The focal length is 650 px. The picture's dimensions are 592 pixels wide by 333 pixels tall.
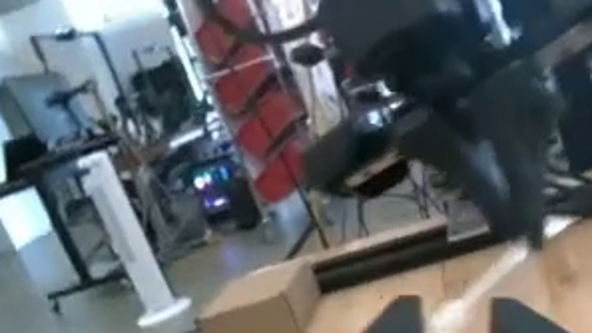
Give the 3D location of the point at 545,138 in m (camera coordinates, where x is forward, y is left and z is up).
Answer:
(0.292, -0.117, 0.014)

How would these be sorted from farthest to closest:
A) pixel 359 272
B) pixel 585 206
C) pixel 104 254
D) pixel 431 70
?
pixel 104 254 → pixel 359 272 → pixel 585 206 → pixel 431 70

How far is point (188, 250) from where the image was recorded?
4564 millimetres

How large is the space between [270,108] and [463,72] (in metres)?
3.49

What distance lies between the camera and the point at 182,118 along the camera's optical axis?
15.320 feet

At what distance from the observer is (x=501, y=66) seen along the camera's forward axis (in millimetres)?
289

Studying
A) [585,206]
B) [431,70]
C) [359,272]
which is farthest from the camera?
[359,272]

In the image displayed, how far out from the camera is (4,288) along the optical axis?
17.332 feet

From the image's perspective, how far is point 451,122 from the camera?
297 mm

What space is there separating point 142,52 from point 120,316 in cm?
180.1

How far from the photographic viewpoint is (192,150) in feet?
14.44

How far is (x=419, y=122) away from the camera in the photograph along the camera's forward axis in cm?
30.2

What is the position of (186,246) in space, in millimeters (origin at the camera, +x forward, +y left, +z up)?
(4430, 707, -535)

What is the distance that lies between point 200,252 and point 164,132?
0.84 meters

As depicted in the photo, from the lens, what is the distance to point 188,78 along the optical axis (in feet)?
15.38

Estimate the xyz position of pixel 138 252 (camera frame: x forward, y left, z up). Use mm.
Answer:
(3546, 809, -456)

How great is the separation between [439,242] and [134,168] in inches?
144.39

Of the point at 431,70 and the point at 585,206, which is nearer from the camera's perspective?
the point at 431,70

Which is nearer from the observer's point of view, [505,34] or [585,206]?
[505,34]

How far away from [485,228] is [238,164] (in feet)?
11.23

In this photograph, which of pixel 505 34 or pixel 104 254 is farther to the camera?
pixel 104 254

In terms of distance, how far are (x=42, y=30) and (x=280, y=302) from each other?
493.7cm

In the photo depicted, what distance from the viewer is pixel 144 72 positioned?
4658 mm
